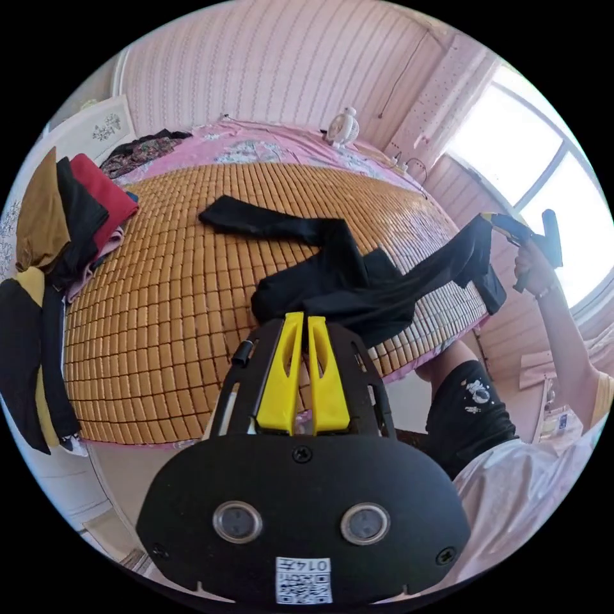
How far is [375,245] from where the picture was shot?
50.9 centimetres

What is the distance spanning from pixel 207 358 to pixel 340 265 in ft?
1.104

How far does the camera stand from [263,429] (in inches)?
2.36

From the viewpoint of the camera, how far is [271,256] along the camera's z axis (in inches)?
15.36

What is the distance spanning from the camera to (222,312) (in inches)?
12.30

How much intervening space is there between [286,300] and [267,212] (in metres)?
0.269

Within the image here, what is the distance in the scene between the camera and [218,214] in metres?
0.393

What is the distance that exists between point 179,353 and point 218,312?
0.339ft

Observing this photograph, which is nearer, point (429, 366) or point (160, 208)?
point (160, 208)

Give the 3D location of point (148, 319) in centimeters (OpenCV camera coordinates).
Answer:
(-30.8, 1.2, 26.5)

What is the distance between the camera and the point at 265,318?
0.314m

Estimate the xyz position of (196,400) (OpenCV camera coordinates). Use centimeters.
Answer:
(-18.5, 14.2, 24.1)

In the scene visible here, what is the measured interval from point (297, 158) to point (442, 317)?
2.967 ft

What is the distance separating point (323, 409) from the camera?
0.215ft

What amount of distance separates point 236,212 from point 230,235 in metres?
0.080

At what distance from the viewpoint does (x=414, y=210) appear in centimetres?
75.6

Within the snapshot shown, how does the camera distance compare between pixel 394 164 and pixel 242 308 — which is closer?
pixel 242 308

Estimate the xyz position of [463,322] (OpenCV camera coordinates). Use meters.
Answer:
(0.541, 0.034, 0.493)

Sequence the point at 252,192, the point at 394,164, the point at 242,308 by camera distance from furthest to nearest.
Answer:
the point at 394,164
the point at 252,192
the point at 242,308

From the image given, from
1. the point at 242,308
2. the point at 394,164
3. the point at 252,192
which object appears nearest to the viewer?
the point at 242,308

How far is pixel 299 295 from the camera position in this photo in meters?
0.348

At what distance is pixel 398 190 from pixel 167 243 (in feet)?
3.660

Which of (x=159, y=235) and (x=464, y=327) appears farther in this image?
(x=464, y=327)
